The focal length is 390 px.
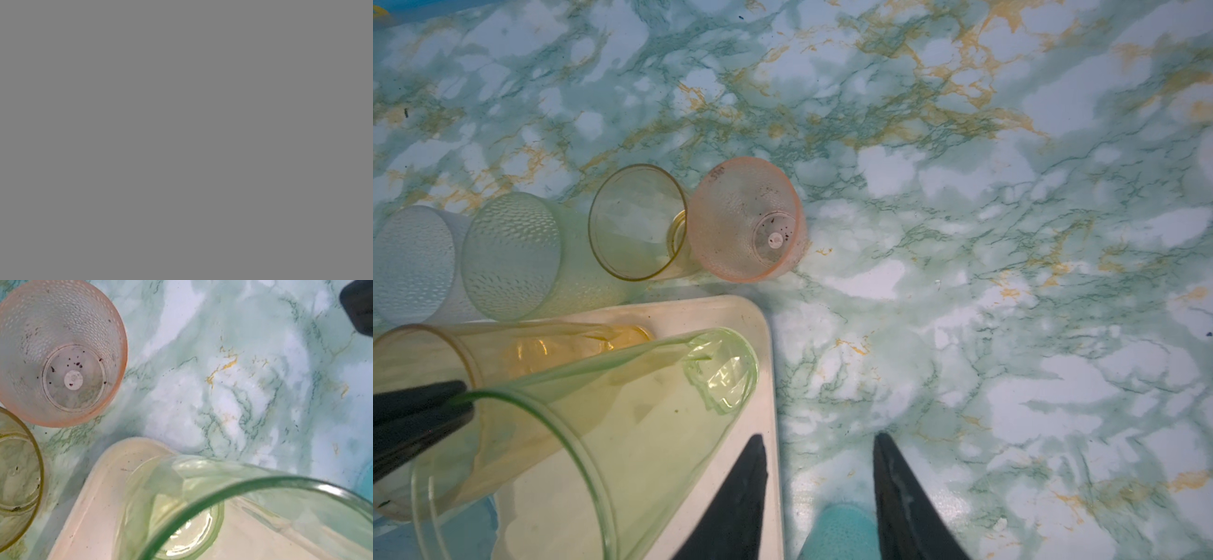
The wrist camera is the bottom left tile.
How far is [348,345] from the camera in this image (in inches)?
11.96

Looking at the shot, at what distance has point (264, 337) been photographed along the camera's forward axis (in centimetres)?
29.3

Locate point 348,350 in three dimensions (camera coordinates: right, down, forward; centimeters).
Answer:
(10.9, -4.5, 30.3)

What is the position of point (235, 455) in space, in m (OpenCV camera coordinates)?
(0.031, 0.023, 0.282)

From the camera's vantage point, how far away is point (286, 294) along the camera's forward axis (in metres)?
0.30

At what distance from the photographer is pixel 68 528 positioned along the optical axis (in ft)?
0.83

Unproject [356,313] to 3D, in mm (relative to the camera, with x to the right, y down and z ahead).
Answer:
(43, -26, 114)

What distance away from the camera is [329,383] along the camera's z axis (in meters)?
0.30

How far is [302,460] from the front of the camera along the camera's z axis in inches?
11.43

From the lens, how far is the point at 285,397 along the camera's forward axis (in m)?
0.29

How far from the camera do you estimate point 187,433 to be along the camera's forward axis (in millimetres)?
277

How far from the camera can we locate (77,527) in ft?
0.84
